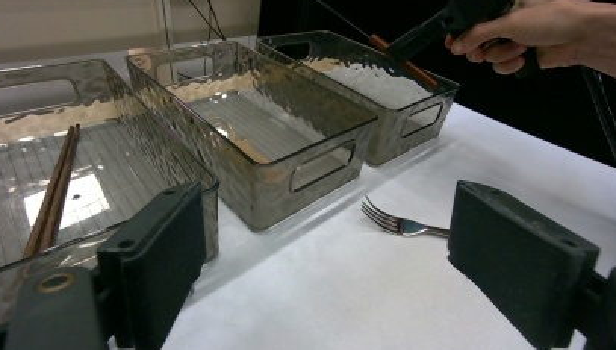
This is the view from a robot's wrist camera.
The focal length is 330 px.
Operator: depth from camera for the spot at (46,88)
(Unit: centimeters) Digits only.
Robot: 34.5
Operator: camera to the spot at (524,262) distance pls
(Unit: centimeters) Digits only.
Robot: 7.3
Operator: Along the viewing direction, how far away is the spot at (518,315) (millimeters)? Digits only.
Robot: 75
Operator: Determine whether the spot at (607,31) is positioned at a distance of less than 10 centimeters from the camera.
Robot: no
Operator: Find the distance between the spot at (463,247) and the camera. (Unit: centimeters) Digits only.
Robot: 9.2
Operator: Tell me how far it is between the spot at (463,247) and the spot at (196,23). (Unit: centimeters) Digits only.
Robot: 132.9
